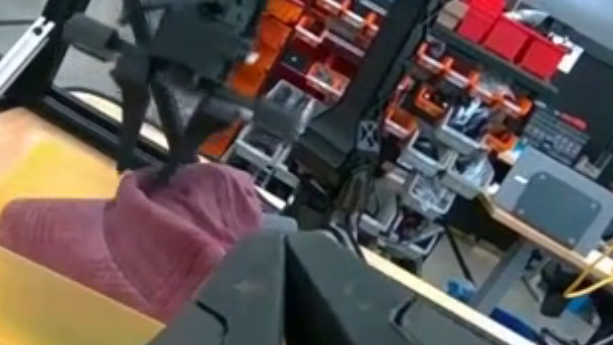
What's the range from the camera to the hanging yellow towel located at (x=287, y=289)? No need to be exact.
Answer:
I can't tell, because I don't see any hanging yellow towel.
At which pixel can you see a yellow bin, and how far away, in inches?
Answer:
(x=6, y=280), 14 inches
